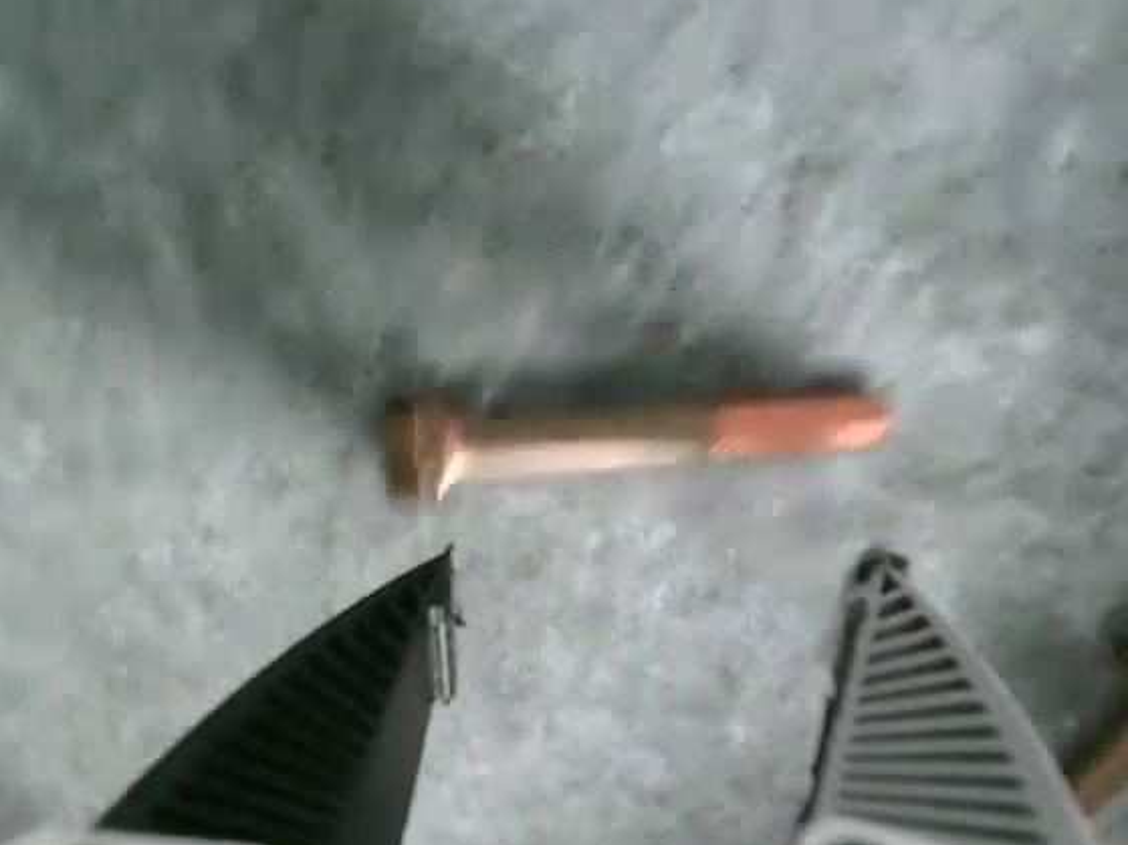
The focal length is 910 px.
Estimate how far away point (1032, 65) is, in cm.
12.2
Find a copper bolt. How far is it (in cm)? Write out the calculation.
Pixel: (438, 446)
Edges: (384, 450), (872, 445)
Apparent span = √((872 − 384)² + (450 − 445)²) = 488 px
True span ≈ 7.4 cm
Distance = focal length × true span / apparent span = 910 × 7.4 / 488 = 13.8 cm
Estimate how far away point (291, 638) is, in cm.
14.9
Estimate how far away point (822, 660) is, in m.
0.150
